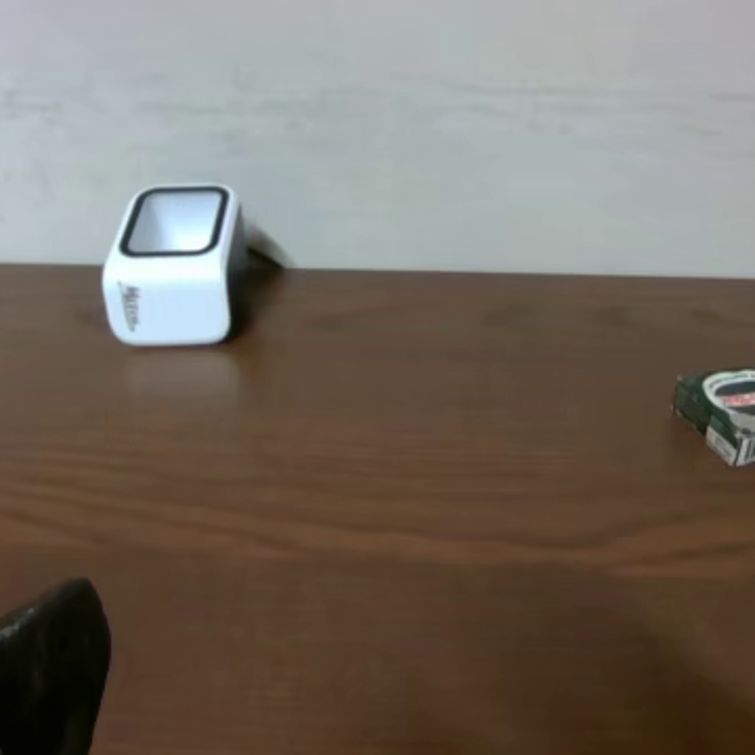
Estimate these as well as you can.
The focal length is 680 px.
to reach the small green box near (741, 405) do the jaws go right? (yes/no) yes
